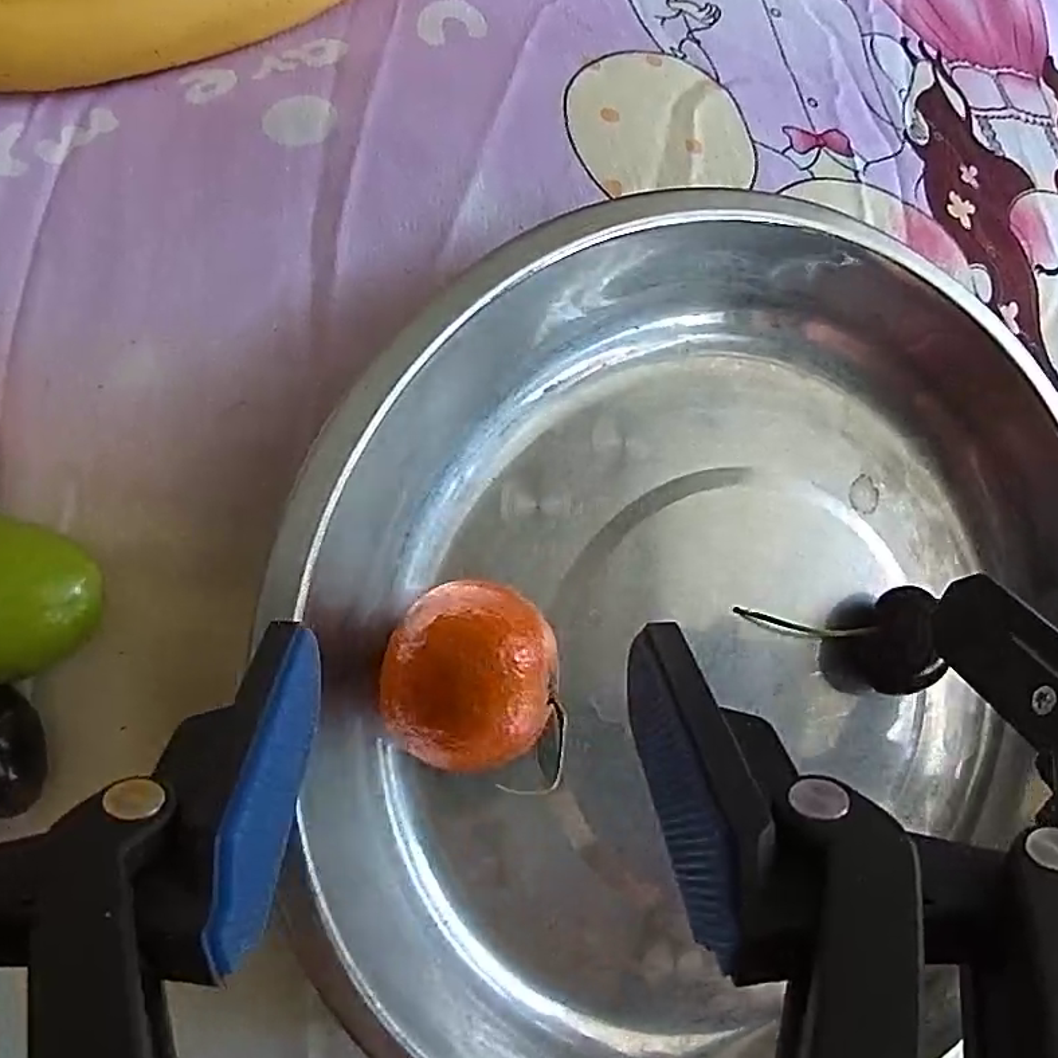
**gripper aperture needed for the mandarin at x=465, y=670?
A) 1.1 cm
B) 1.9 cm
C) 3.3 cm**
C

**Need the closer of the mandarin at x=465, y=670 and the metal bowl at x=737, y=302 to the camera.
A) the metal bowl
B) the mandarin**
B

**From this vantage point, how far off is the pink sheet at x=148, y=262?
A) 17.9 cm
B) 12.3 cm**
A

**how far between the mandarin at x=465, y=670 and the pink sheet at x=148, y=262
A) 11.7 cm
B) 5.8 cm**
A

